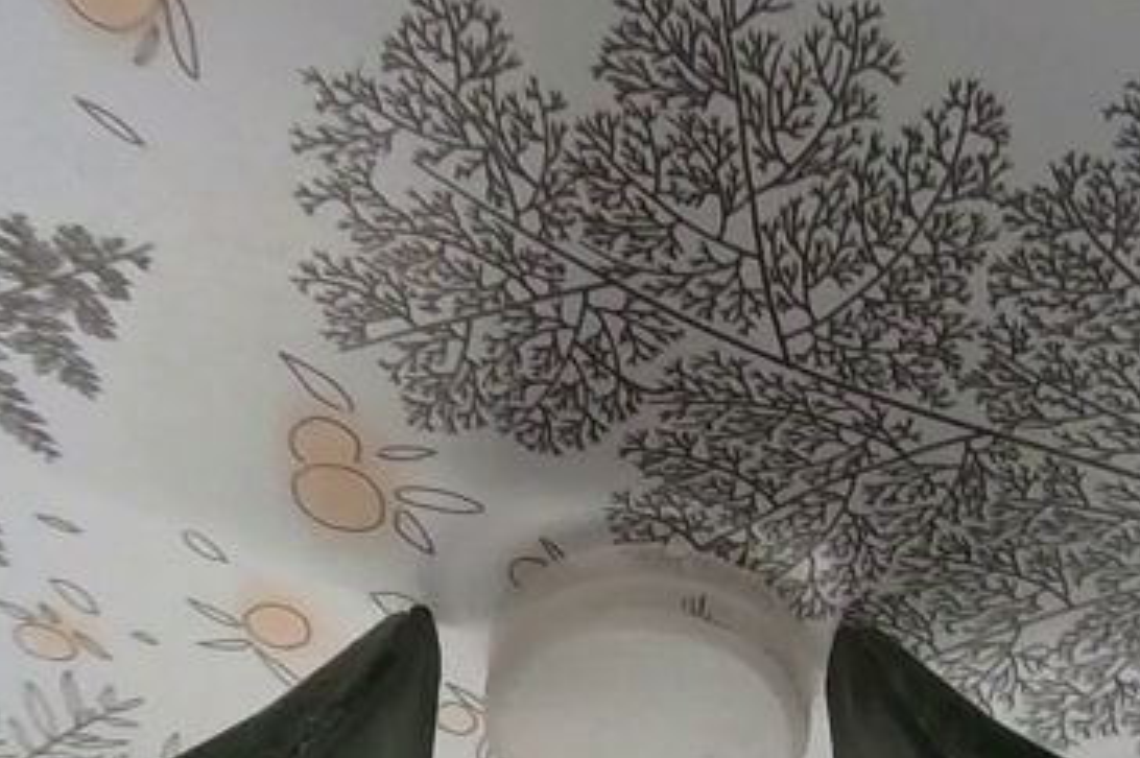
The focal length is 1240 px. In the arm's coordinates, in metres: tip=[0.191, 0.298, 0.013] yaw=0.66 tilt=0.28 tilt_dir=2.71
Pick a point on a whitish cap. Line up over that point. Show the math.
Whitish cap: pixel (646, 696)
Where the gripper would land: (630, 645)
Offset right in the image ≈ 0.004 m
Offset up in the image ≈ 0.007 m (measured in the arm's xy plane; from this camera angle, the point appears below the landing spot)
Image right, in the arm's axes = (cos(yaw), sin(yaw)) = (cos(0.66), sin(0.66)) = (0.790, 0.613)
Image up, in the arm's axes = (-sin(yaw), cos(yaw)) = (-0.613, 0.790)
Move = offset right · image right + offset up · image up = 0.004 · (0.790, 0.613) + 0.007 · (-0.613, 0.790) = (-0.001, 0.008) m
New position = tip + move = (0.191, 0.298) + (-0.001, 0.008) = (0.190, 0.306) m
Length of the move = √((-0.001)² + 0.008²) = 0.008 m
Already lined up (within 0.02 m)? 0.008 < 0.02, so yes
